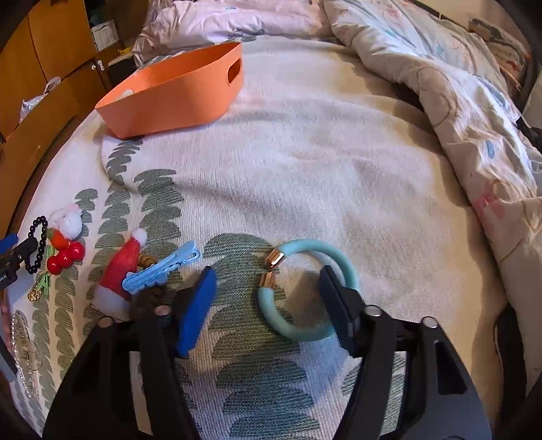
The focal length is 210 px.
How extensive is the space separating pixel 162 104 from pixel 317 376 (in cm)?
25.8

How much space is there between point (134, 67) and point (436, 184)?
1.52m

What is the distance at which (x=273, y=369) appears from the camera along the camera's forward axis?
87 mm

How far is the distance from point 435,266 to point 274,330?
123 millimetres

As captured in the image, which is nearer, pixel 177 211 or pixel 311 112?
pixel 177 211

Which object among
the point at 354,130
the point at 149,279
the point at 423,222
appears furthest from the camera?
the point at 354,130

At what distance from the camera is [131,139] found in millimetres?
227

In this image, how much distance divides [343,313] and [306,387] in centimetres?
5.0

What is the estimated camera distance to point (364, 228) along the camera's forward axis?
0.458ft

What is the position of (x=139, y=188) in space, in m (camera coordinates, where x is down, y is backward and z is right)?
(-0.026, -0.163, -0.116)

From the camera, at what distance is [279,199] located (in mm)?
143

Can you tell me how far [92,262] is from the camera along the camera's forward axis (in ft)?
0.46

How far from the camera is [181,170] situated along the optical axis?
16.7 centimetres

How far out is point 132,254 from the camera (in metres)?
0.12

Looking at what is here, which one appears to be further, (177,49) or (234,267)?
(177,49)

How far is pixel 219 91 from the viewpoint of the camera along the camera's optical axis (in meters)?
0.18

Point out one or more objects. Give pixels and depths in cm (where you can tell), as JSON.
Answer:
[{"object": "rumpled duvet", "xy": [457, 85]}, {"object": "teal open bangle", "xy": [305, 291]}, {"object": "blue hair clip", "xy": [159, 271], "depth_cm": 11.5}, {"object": "Santa clip", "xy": [122, 267], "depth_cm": 11.2}]

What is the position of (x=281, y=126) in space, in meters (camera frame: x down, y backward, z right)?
(-0.094, -0.202, 0.015)
